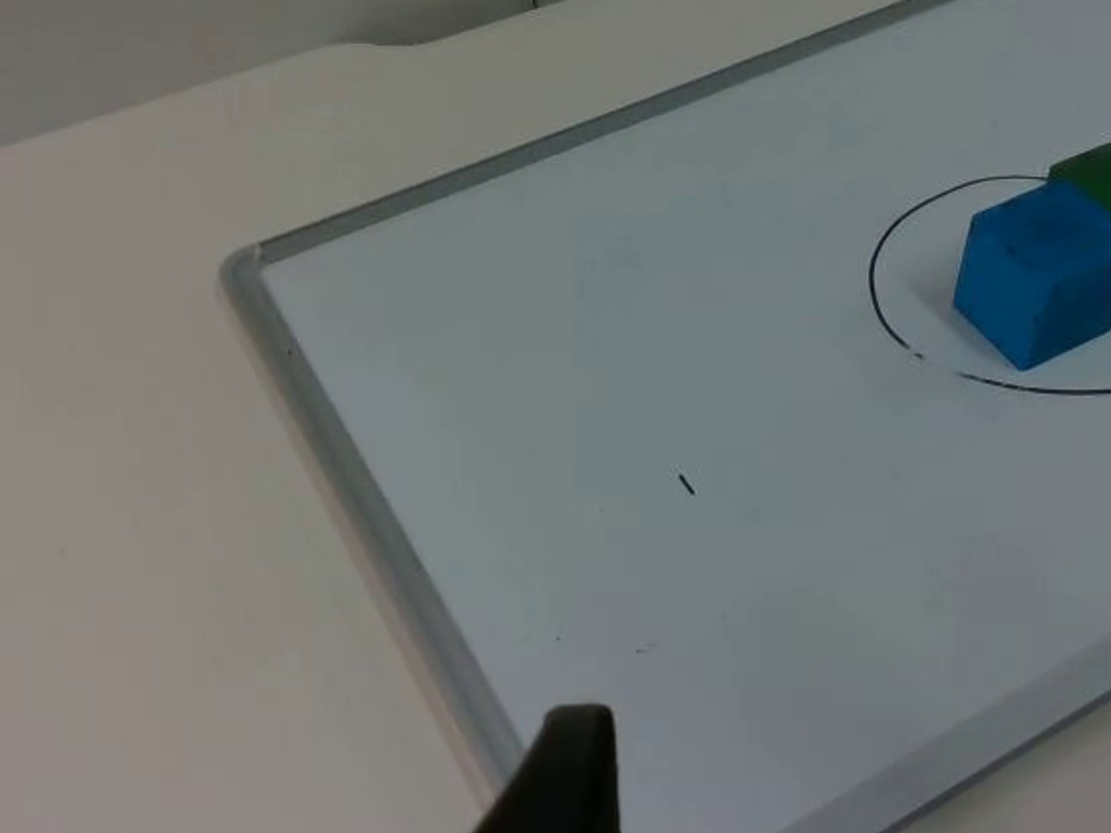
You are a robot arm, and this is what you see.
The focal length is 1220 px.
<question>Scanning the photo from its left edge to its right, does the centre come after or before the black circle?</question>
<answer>Before</answer>
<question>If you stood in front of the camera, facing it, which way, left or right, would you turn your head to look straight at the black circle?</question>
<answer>Left</answer>
